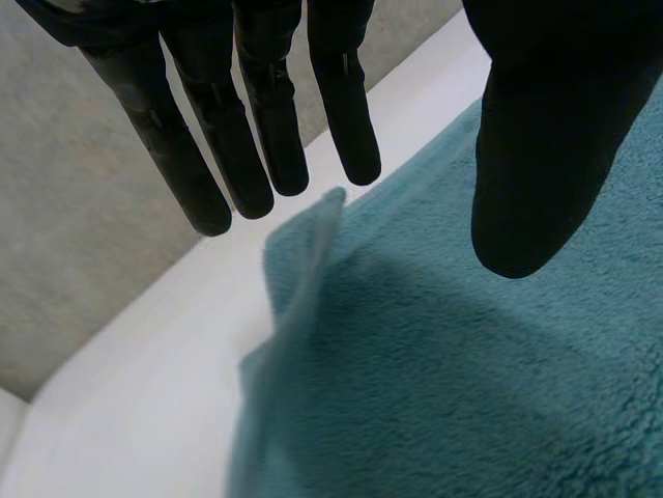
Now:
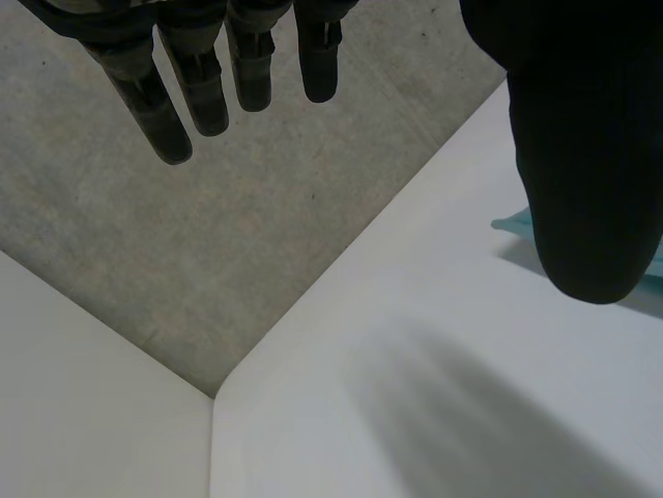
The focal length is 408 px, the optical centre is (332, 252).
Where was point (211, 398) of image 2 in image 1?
[25, 402]
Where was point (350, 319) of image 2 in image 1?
[227, 288]
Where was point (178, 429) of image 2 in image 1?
out of view
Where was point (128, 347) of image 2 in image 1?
out of view
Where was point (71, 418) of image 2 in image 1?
out of view
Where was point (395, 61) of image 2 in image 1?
out of view
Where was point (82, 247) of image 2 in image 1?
out of view
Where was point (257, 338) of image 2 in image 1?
[105, 321]
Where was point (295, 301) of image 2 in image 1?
[162, 274]
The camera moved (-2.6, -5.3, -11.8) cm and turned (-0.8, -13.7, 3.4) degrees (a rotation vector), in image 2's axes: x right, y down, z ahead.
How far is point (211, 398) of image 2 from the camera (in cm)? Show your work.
In image 1: (25, 402)
Lens distortion: small
Without the rotation = (25, 402) rotated by (0.8, 13.7, -3.4) degrees = (165, 390)
Shift in x = 165 − 211 = -46 px
Pixels from centre = 165 − 332 = -167 px
Depth = (focal length × move right − pixels from centre × move ahead) / shift = (408 × (-2.6) − (-167) × (-11.8)) / (-46) = (-1060.8 − 1970.6) / (-46) = -3031.4 / (-46) = 65.9 cm
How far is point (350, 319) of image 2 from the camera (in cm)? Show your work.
In image 1: (227, 288)
Lens distortion: small
Without the rotation = (227, 288) rotated by (0.8, 13.7, -3.4) degrees = (329, 284)
Shift in y = 284 − 319 = -35 px
Pixels from centre = 284 − 252 = 32 px
Depth = (focal length × move down − pixels from centre × move ahead) / shift = (408 × (-5.3) − 32 × (-11.8)) / (-35) = (-2162.4 − (-377.6)) / (-35) = -1784.8 / (-35) = 51.0 cm
